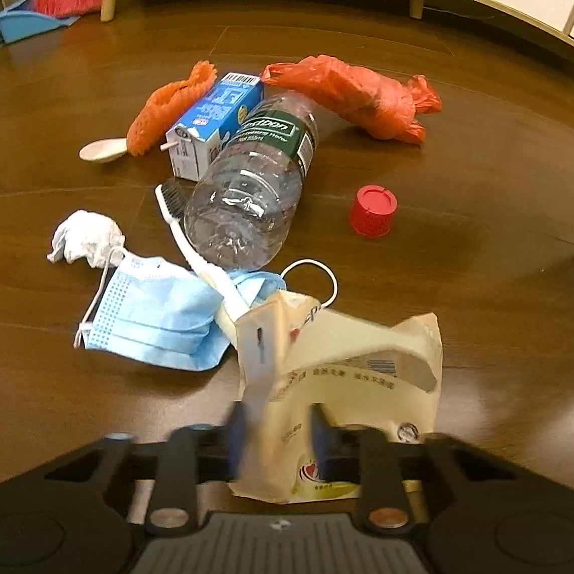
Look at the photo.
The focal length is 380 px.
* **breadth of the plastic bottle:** 6.0 centimeters.
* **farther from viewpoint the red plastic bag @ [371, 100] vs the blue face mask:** The red plastic bag.
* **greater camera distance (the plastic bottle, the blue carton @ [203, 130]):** The blue carton.
